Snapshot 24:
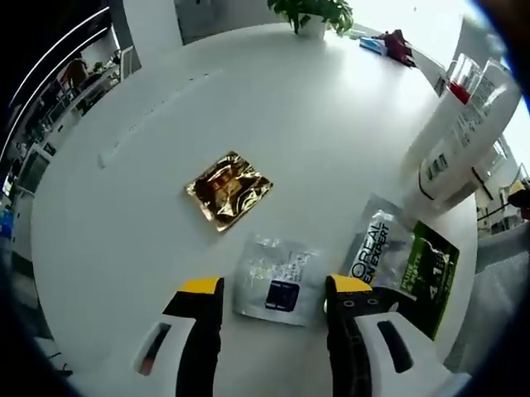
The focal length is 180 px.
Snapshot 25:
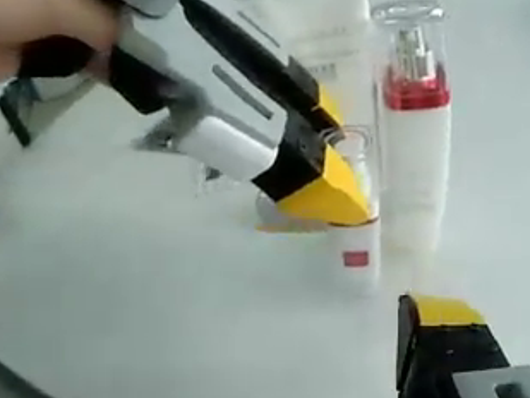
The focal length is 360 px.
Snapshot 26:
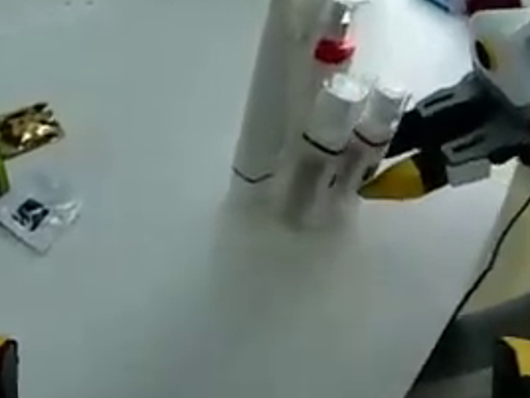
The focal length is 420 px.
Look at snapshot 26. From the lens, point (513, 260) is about 145.5 cm away.
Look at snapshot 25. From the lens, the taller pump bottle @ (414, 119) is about 17.8 cm away.
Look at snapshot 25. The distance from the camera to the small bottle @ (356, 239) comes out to 19.5 cm.
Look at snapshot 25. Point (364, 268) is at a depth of 21.4 cm.
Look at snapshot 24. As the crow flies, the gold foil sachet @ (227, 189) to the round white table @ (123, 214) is 13.1 cm.
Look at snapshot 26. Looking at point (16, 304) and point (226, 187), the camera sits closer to point (16, 304).
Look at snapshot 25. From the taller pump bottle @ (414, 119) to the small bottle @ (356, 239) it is 7.0 cm.
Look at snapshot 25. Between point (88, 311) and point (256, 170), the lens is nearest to point (256, 170).
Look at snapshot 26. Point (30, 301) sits 23.3 cm from the camera.
